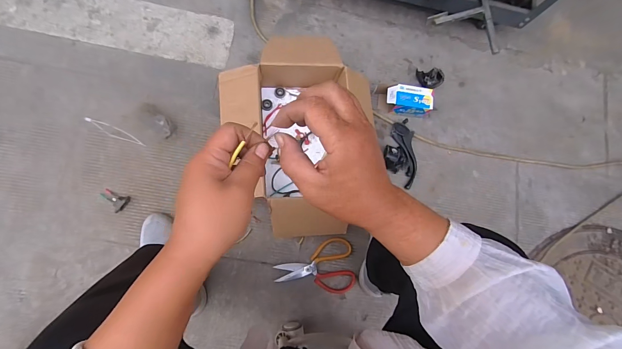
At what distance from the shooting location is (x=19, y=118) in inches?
29.43

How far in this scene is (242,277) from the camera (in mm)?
745

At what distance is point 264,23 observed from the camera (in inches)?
33.80

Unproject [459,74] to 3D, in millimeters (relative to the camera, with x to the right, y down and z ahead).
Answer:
(448, -301, 906)

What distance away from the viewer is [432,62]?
0.902 metres

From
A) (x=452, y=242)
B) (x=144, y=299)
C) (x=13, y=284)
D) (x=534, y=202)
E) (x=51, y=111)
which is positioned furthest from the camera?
(x=534, y=202)

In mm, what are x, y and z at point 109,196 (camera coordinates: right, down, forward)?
(-491, 53, 733)

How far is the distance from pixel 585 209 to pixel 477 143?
13.94 inches

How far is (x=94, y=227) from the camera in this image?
737 mm

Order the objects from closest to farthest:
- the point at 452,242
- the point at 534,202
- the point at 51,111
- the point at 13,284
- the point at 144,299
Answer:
the point at 144,299 < the point at 452,242 < the point at 13,284 < the point at 51,111 < the point at 534,202

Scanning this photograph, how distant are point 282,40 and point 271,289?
2.010 ft

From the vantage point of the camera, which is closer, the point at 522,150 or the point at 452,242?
the point at 452,242

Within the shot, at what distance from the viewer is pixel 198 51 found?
32.55 inches

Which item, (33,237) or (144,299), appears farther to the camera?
(33,237)

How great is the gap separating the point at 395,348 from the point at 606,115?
1057mm

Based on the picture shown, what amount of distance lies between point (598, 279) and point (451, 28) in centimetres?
83.6

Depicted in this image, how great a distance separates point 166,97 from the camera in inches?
31.46

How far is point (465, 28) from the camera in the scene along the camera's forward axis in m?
0.933

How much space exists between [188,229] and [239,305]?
57.6 centimetres

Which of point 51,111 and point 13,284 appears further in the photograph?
point 51,111

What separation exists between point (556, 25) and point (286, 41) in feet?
2.967

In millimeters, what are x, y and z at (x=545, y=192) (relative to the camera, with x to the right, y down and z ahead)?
(669, 52, 857)

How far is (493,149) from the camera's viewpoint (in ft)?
2.856
